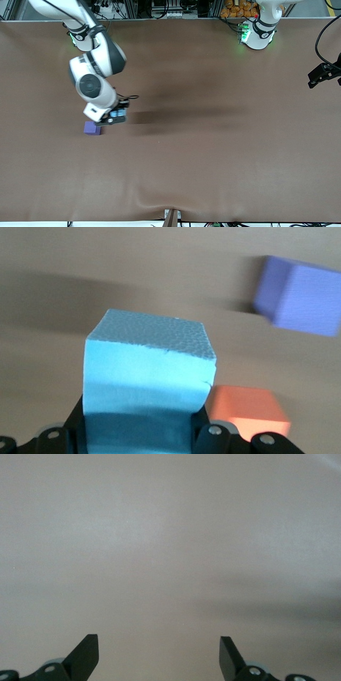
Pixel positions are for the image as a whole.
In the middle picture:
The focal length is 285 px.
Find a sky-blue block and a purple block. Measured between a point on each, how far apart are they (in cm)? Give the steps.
Sky-blue block: at (148, 379), depth: about 12.1 cm
Purple block: at (306, 296), depth: about 25.1 cm
Difference across the image: about 14.0 cm
Depth difference = 25.1 - 12.1 = 13.0 cm
Straight-line distance = sqrt(difference across the image^2 + depth difference^2) = sqrt(14.0^2 + 13.0^2) = 19.1 cm
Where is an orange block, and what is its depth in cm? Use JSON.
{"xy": [250, 412], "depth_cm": 31.0}
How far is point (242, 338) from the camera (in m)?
0.330
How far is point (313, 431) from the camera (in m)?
0.376
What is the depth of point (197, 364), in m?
0.118
